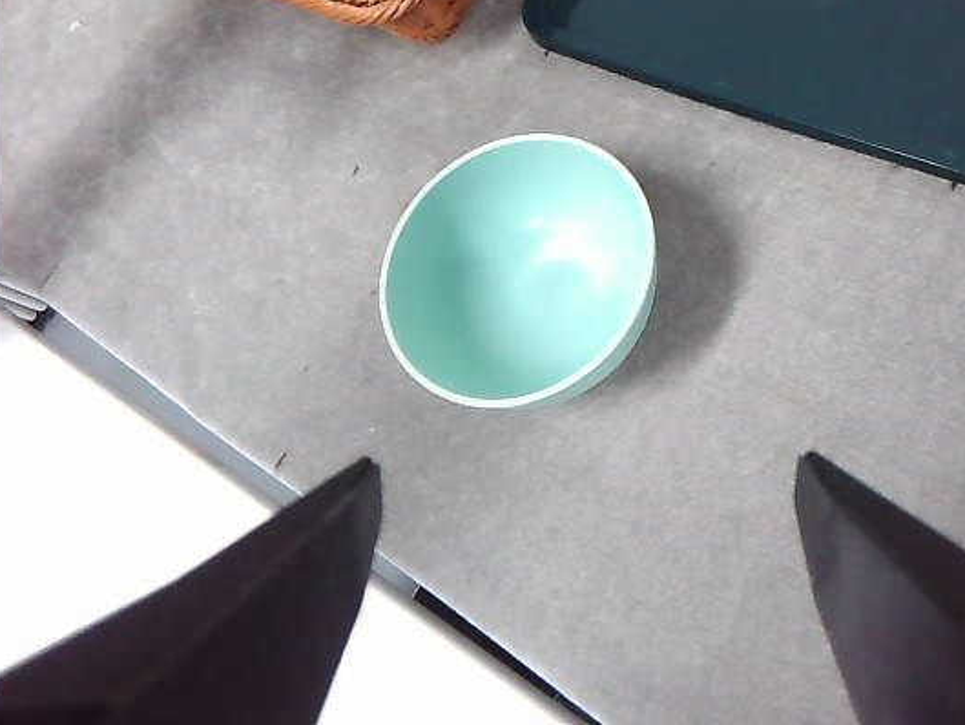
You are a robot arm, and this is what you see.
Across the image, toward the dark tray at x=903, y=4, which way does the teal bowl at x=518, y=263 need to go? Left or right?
right
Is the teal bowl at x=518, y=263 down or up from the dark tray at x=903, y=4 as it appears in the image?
down
